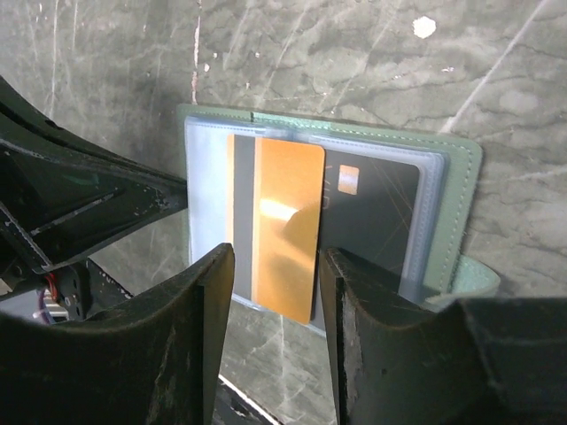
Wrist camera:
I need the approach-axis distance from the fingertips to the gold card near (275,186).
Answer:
About 2.8 centimetres.
